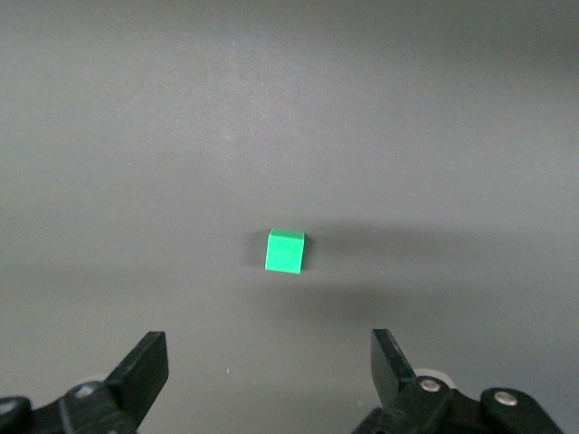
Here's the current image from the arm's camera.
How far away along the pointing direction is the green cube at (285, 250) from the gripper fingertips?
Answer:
18.2 cm ahead.
